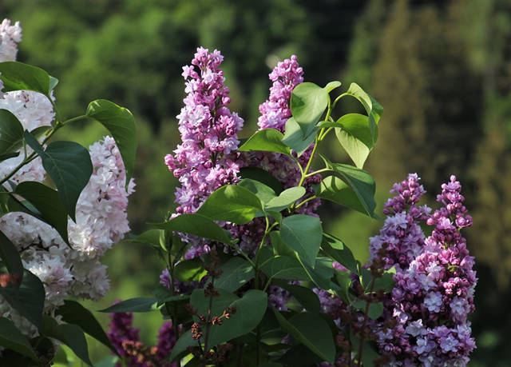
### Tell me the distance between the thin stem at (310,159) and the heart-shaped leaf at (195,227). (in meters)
0.151

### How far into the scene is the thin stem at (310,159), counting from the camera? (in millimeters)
1251

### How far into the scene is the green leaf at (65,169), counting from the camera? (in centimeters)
115.0

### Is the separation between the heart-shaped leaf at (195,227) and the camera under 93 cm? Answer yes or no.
no

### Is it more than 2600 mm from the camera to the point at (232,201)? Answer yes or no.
no

